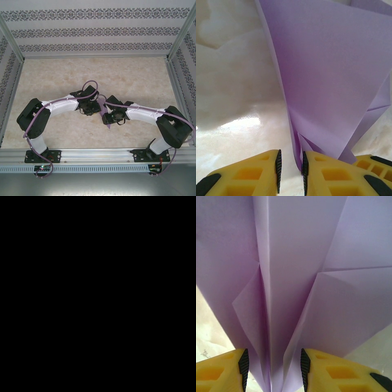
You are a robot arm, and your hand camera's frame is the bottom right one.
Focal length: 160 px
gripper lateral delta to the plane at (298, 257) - right: 1cm
